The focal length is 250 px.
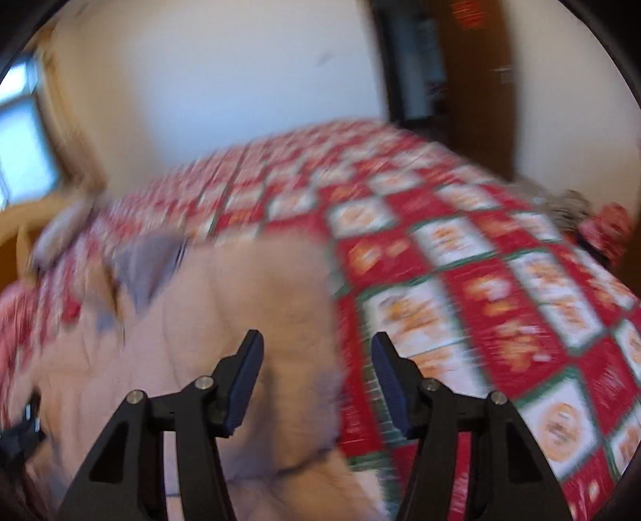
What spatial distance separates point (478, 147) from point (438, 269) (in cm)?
224.9

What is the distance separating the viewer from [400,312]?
0.213m

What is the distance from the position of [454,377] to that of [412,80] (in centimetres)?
414.2

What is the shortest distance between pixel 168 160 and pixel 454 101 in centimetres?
267.1

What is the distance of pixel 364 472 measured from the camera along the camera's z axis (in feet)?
0.407

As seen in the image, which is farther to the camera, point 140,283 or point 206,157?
point 206,157

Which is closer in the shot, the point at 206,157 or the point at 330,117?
the point at 206,157

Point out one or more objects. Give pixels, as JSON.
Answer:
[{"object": "jacket", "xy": [224, 321]}, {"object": "wooden door", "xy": [473, 72]}]

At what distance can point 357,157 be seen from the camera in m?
0.525

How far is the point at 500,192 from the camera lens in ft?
1.067

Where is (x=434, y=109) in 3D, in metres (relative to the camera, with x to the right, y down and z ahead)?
(1.962, -2.636, 2.942)

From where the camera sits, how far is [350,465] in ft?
0.427

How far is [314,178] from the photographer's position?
1.579ft

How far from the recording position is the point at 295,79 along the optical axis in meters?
1.472

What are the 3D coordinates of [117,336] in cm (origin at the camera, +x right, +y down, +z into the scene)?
(-25.9, 8.3, 24.4)

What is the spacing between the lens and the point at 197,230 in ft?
1.382

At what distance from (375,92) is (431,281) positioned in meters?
2.112

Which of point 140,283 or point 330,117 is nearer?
point 140,283
